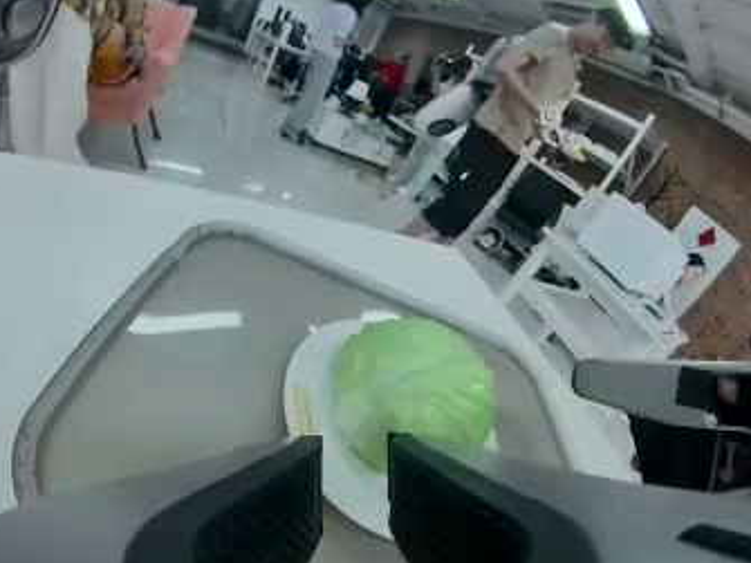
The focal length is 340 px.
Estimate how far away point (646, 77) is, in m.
2.758
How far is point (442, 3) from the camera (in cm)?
484.3
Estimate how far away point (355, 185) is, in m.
2.990
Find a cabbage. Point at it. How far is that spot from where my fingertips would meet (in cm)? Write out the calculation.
Where the fingertips would meet: pixel (381, 418), depth ≈ 11.0 cm
Cabbage: pixel (406, 375), depth ≈ 16.3 cm
Forward = object depth - fingertip depth = 16.3 - 11.0 = 5.3 cm
Right of the fingertips ≈ 1.6 cm
Down from the fingertips ≈ 0.3 cm
Total distance = √(forward² + right² + down²) = √(5.3² + 1.6² + 0.3²) = 5.5 cm
